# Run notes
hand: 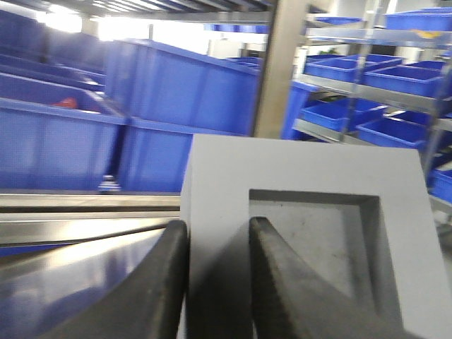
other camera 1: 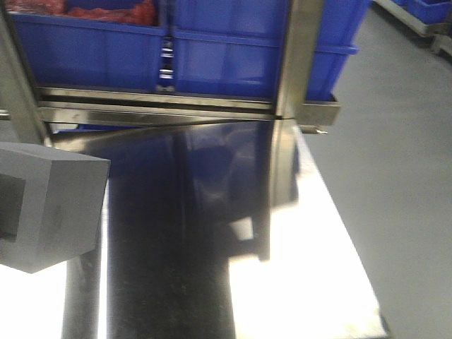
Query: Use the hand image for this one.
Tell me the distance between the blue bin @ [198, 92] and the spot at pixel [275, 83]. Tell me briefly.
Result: I get 0.168 meters.
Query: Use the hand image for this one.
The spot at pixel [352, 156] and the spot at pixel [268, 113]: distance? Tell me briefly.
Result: 0.629 meters or so.
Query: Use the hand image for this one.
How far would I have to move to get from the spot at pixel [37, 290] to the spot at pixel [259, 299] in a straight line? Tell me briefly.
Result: Around 0.514 meters.
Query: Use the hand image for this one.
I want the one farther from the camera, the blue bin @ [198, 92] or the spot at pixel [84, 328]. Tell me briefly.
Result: It's the blue bin @ [198, 92].
